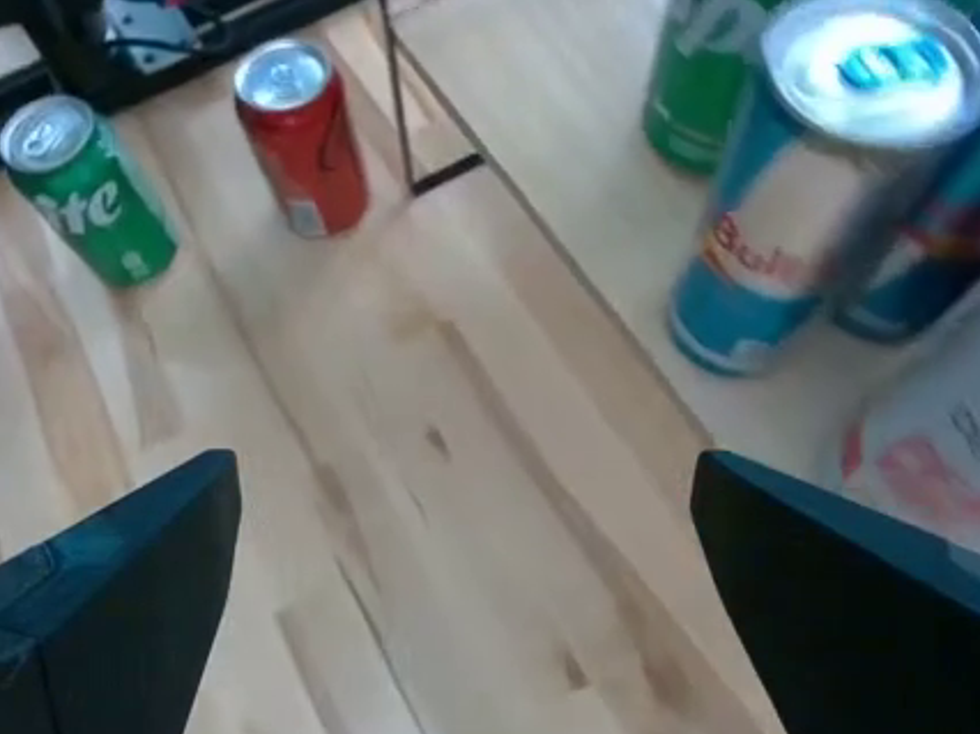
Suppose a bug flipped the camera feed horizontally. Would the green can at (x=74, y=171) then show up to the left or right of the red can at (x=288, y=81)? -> right
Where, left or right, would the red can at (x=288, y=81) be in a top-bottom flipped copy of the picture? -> left
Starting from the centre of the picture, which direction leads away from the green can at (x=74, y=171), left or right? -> right
